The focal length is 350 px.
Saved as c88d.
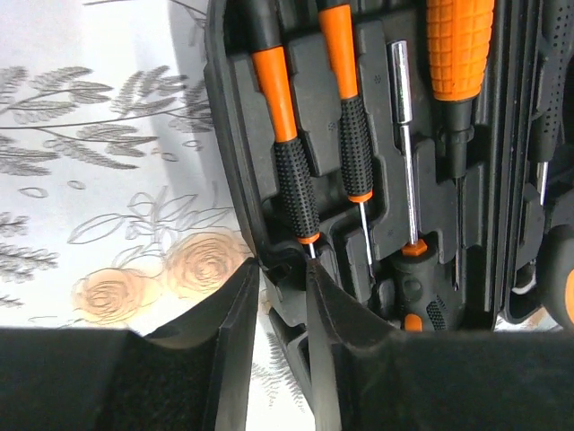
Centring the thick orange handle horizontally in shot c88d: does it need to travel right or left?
left

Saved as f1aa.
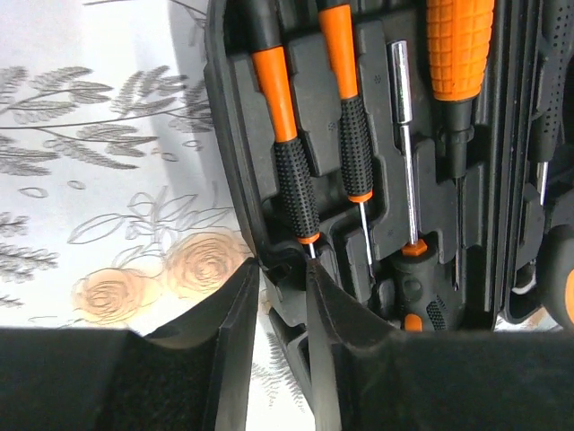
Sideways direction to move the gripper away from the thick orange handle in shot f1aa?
left

